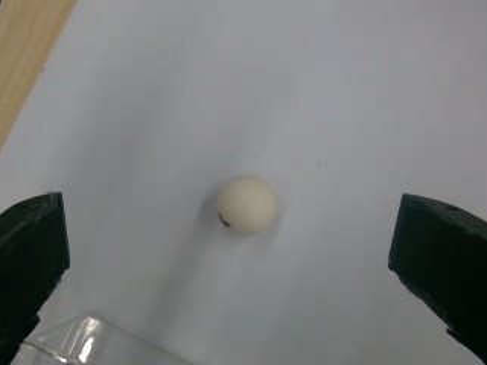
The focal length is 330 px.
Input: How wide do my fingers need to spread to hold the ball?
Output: 4.1 cm.
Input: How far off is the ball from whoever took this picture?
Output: 21.2 cm.
